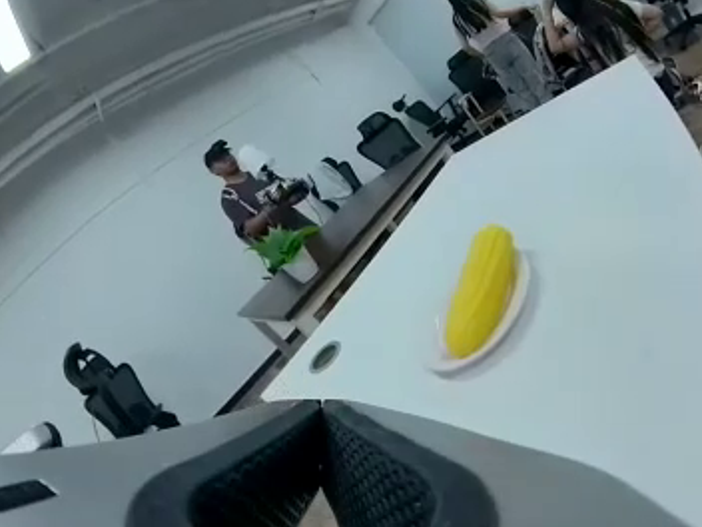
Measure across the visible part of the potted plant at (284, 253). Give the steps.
True size ≈ 18.4 cm
Opposite edges: (255, 252), (309, 254)
Apparent size = √((309 − 255)² + (254 − 252)²) = 54 px
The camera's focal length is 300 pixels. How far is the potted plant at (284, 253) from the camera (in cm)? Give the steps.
Depth = focal length × true size ÷ apparent size = 300 × 18.4 ÷ 54 = 102.2 cm
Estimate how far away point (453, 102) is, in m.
3.98
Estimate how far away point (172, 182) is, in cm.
279.4
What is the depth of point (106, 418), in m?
1.78
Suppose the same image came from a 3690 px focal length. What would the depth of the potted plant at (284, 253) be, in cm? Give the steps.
Depth = focal length × true size ÷ apparent size = 3690 × 18.4 ÷ 54 = 1257.3 cm
